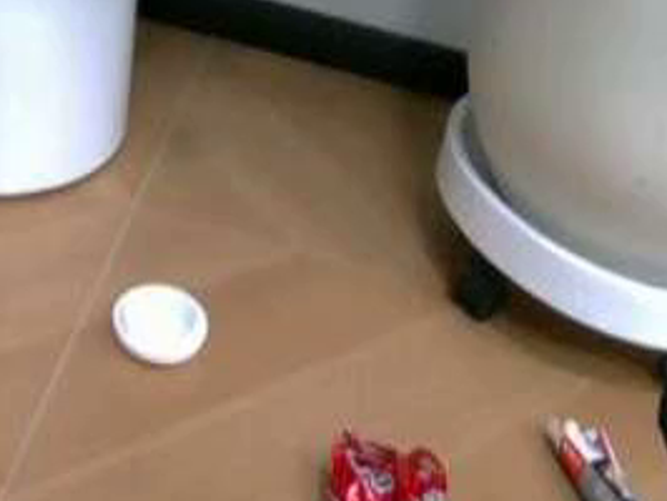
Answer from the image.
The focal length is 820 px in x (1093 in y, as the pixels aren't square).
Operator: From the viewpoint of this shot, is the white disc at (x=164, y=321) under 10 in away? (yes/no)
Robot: no
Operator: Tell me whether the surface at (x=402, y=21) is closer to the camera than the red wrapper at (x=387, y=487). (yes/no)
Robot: no
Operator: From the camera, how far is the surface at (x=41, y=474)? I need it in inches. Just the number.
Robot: 25.1
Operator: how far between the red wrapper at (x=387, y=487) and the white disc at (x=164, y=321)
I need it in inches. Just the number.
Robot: 10.3
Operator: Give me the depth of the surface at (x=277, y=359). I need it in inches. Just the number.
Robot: 31.9
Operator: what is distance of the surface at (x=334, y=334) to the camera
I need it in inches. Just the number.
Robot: 33.7
